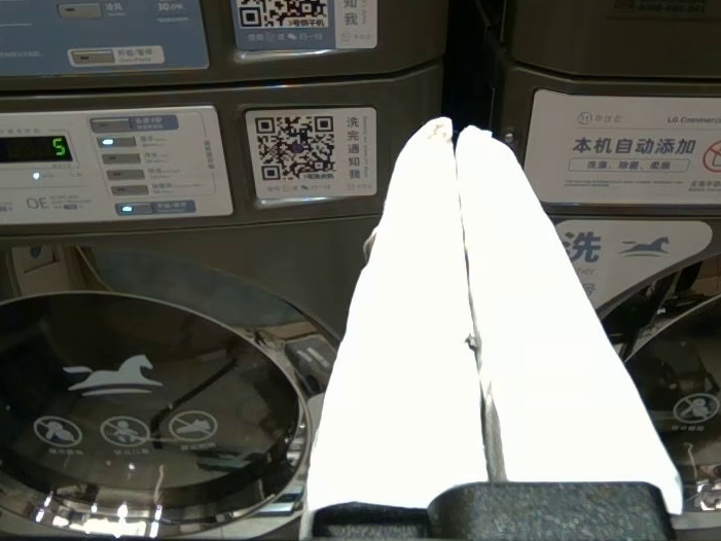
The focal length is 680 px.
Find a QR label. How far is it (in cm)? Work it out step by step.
Position in the image: (312, 145)
Opposite edges: (252, 157), (375, 151)
Size in the image = sqrt((375 - 252)^2 + (157 - 151)^2) = 123 px
Physical size: about 10.0 cm
Distance from the camera = focal length * physical size / size in the image = 680 * 10.0 / 123 = 55.3 cm
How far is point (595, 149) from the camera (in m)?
0.557
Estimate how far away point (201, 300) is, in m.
0.646
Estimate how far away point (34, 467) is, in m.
0.803
